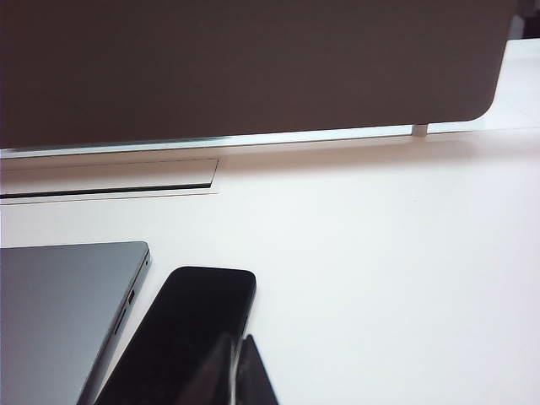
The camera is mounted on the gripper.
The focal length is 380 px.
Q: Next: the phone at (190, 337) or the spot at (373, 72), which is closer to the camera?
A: the phone at (190, 337)
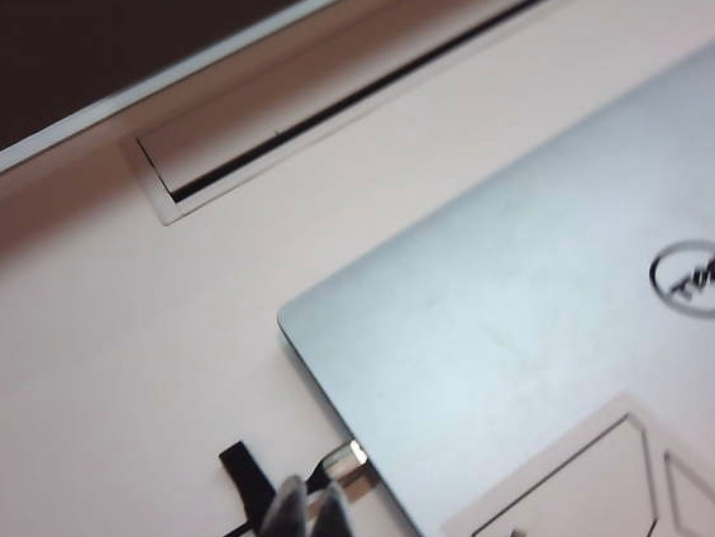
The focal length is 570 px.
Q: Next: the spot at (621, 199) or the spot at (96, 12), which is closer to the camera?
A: the spot at (621, 199)
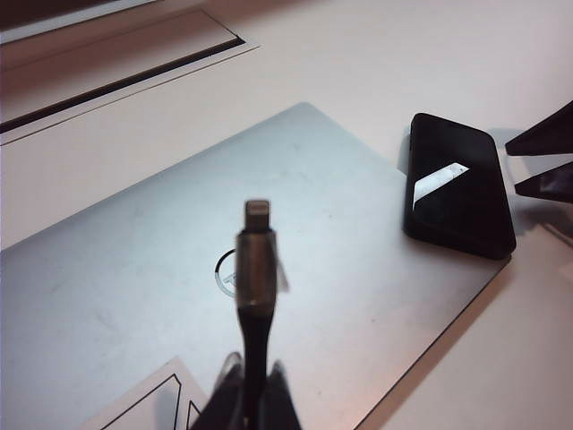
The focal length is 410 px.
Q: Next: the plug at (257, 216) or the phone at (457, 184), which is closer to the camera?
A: the plug
